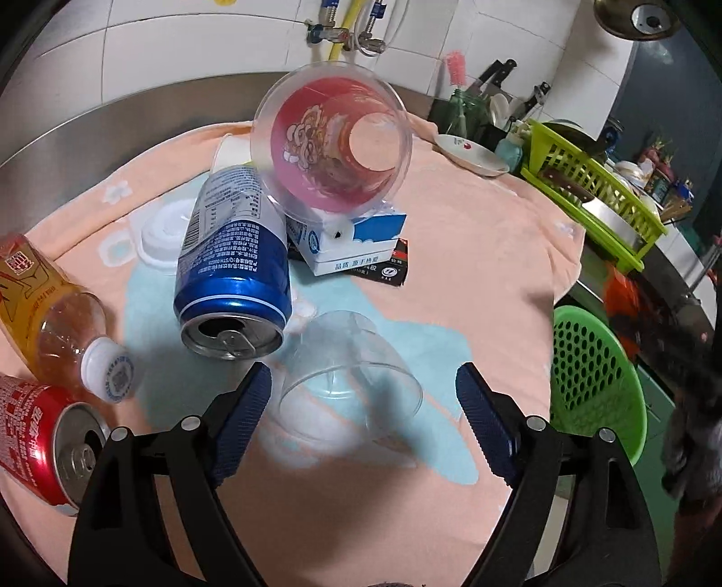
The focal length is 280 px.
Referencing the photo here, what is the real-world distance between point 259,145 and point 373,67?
664mm

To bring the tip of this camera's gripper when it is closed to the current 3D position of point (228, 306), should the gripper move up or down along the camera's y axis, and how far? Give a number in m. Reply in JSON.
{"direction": "up", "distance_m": 0.029}

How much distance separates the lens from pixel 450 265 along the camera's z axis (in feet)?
0.859

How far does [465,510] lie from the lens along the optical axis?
4.53 inches

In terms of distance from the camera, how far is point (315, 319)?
0.589 ft

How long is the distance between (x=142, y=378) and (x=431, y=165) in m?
0.504

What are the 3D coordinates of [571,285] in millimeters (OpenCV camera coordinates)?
(324, -11, 347)

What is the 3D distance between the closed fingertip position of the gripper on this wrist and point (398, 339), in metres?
0.064

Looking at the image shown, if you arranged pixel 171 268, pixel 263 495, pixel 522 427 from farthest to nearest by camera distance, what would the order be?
pixel 171 268 → pixel 263 495 → pixel 522 427

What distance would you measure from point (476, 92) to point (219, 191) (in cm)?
86.7

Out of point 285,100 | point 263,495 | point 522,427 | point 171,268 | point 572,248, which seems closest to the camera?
point 522,427

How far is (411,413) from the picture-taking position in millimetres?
154

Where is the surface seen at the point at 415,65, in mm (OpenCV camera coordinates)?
(131, -574, 524)

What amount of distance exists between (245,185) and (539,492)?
0.614ft

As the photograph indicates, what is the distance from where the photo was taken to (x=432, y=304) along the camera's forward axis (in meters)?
0.220

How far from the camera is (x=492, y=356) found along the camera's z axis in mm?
197

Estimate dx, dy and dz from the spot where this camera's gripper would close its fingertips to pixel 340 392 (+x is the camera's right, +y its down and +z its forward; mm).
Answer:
(-13, 23, 24)

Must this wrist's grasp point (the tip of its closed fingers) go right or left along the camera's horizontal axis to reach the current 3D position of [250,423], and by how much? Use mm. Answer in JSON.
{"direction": "left", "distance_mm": 41}

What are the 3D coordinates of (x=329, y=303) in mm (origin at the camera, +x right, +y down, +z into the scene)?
(-24, 8, 196)

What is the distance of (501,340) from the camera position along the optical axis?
0.211 metres

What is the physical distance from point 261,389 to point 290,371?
49 mm

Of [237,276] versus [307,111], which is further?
[307,111]

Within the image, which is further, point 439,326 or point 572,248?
point 572,248

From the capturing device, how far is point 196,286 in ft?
0.372

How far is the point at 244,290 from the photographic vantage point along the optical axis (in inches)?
4.58

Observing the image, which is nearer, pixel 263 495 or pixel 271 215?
pixel 263 495

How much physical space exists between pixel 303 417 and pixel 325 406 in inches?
0.55
